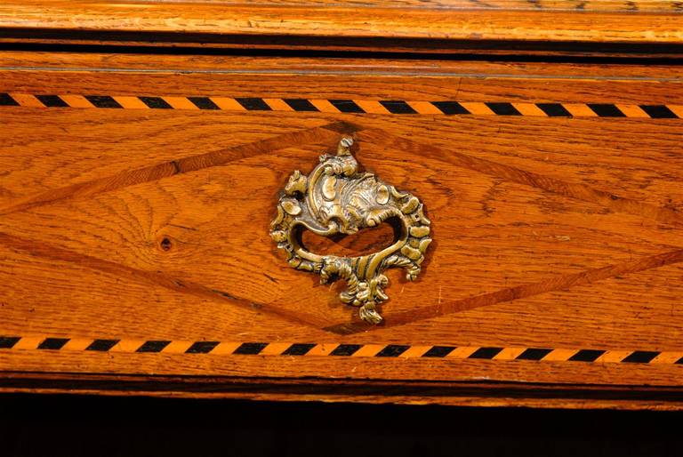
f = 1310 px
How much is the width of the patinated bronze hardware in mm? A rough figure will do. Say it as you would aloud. ninety-eight millimetres
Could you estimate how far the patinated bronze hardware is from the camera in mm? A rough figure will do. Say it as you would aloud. seven hundred ninety-five millimetres
